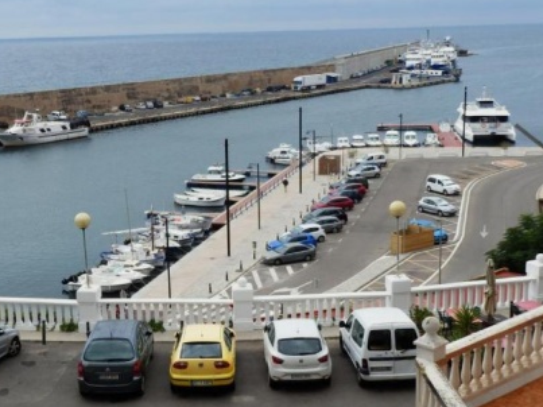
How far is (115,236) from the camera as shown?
54.2 meters

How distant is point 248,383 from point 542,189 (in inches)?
1543

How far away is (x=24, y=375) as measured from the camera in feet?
45.3

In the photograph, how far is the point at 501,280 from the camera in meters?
16.5

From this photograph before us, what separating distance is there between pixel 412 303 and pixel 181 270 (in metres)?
21.8

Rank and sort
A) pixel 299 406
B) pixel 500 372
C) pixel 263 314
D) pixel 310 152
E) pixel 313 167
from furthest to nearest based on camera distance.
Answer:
1. pixel 310 152
2. pixel 313 167
3. pixel 263 314
4. pixel 299 406
5. pixel 500 372

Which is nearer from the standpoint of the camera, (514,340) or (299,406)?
(514,340)

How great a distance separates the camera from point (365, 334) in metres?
13.0

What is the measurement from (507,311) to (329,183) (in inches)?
1604

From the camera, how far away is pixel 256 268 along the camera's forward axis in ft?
119

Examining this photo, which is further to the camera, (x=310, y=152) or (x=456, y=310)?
(x=310, y=152)

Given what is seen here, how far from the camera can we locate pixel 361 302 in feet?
54.8

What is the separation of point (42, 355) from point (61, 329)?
1.28 m

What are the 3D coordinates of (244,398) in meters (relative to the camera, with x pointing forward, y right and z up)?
(12.87, -0.44, -3.17)

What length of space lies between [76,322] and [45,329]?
731mm

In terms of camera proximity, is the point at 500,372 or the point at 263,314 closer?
the point at 500,372

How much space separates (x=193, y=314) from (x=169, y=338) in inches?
27.3

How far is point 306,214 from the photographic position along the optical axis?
4676 centimetres

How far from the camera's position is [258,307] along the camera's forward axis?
1635 centimetres

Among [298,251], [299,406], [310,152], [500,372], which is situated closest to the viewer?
[500,372]

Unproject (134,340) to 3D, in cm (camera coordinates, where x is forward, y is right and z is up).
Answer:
(1296, -228, -227)

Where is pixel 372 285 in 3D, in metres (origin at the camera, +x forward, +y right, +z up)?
(31.67, 3.96, -3.22)

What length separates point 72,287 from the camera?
40.8 metres
